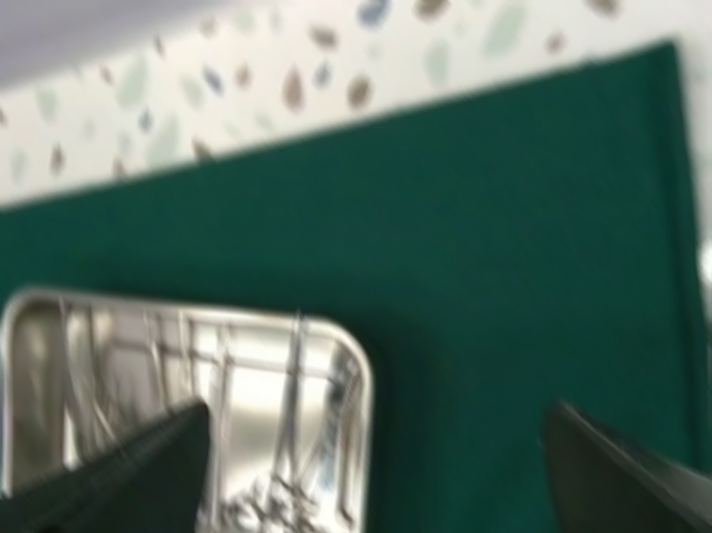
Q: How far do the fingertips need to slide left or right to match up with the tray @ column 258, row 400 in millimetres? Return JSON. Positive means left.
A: {"left_mm": 71}
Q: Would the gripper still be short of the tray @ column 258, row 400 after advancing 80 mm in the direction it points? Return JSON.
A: {"estimate": true}
